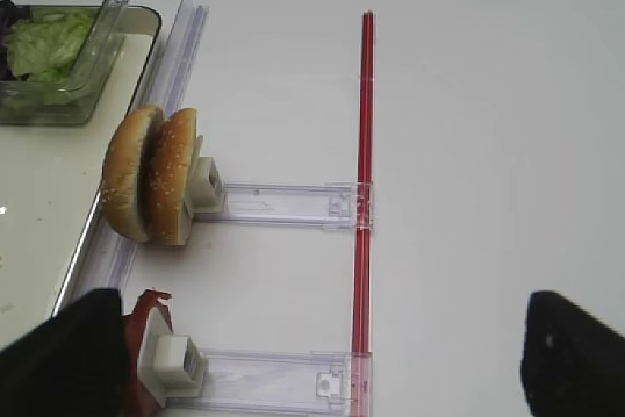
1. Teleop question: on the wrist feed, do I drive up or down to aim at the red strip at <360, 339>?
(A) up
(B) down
B
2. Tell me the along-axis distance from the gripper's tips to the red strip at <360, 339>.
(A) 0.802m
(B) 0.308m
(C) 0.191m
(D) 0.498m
C
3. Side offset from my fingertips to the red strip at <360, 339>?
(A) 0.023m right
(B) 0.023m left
A
